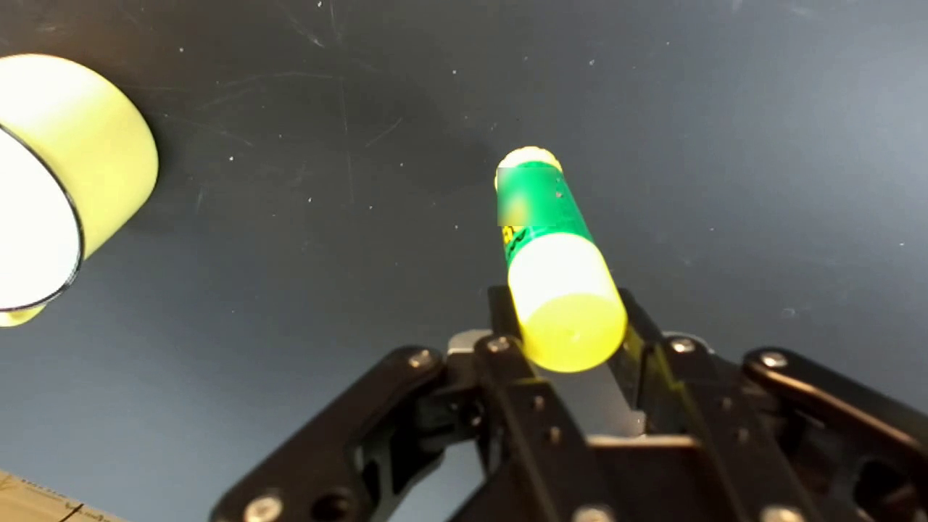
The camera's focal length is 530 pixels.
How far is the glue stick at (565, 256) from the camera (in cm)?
16.2
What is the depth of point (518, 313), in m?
0.148
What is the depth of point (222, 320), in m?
0.344
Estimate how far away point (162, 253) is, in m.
0.317
